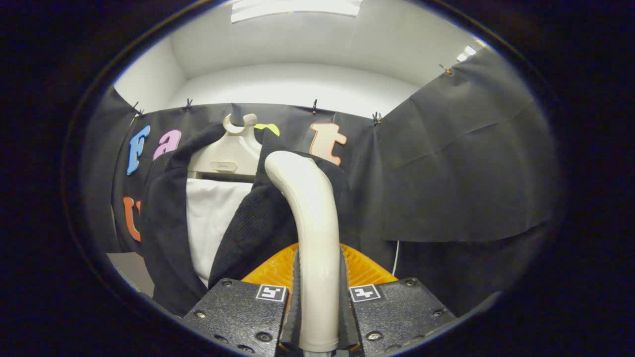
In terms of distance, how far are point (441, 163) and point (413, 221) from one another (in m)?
0.269

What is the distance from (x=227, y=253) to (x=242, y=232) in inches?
1.48

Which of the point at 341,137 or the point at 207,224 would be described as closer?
the point at 207,224

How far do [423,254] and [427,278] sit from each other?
143 millimetres

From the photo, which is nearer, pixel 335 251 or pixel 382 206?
pixel 335 251

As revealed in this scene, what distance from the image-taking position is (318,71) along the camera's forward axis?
3.878 ft

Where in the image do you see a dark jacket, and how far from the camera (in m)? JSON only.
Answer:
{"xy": [253, 223], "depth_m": 0.158}

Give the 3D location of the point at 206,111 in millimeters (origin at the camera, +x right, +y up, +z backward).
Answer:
(-639, 439, -617)

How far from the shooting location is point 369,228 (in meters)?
0.730

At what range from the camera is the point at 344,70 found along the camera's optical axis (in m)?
1.234

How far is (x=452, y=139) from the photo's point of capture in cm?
39.3

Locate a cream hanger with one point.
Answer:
[233,148]

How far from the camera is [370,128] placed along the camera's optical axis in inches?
36.11

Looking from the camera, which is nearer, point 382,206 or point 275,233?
point 275,233

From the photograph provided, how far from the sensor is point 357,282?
7.5 cm

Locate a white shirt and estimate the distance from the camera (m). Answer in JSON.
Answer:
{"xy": [213, 218], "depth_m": 0.168}

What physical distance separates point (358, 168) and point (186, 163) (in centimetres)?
77.4

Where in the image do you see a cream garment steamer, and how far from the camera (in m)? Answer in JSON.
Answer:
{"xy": [310, 218], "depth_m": 0.114}

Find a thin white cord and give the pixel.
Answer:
[396, 258]

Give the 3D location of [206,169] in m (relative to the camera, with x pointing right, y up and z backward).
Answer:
(-0.178, 0.020, -0.199)

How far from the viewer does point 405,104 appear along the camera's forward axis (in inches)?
25.68

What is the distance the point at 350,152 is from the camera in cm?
85.0
